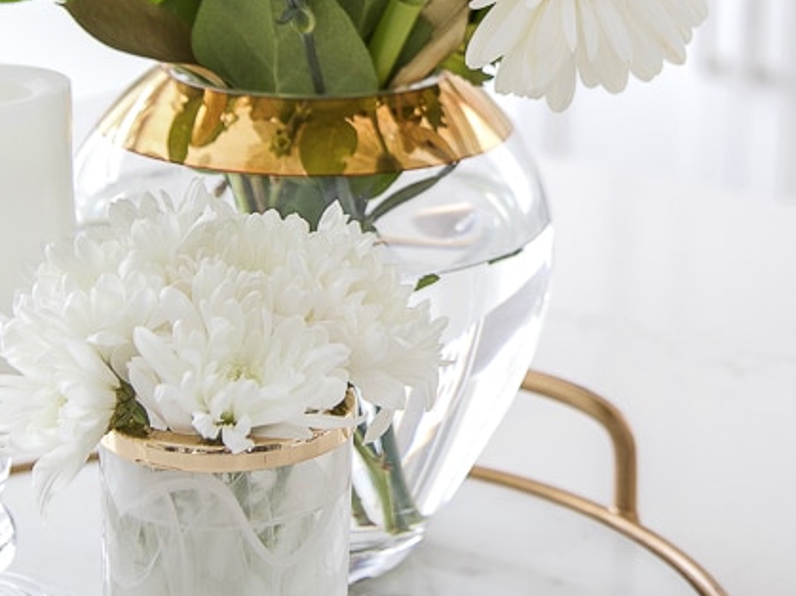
Which one's nearer, the flower arrangement near 206,331 or the clear glass vase near 424,223?
flower arrangement
What's the camera's distance to the spot at 215,549? Answer in centimeters.
90.4
what depth is the spot at 405,111 at
Answer in centimeters.
102.1
Looking at this photo, is the spot at 764,297 farther from the camera than the spot at 31,395? True or false?
True.
In three-dimensional space, how far apart are the clear glass vase near 424,223 and the spot at 215,549? Answer in centimeters.
16.2
dist the spot at 764,297 to the flower arrangement near 206,331? Answer in centimeters.
60.0
